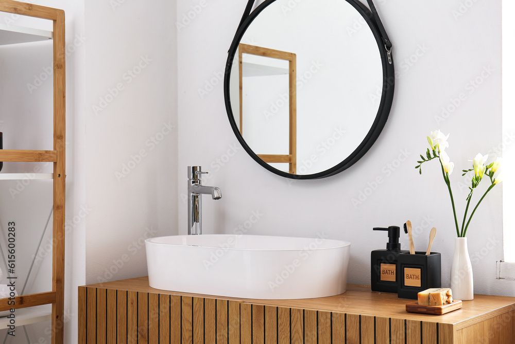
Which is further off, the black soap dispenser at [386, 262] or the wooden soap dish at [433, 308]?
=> the black soap dispenser
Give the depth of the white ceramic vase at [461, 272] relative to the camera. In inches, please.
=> ~83.9 in
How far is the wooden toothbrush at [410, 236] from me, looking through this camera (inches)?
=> ~87.2 in
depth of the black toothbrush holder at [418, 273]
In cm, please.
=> ~215.2 cm
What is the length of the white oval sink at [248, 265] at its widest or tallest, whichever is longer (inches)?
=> ~20.5 in
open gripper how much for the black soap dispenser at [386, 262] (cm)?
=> ~7.1 cm
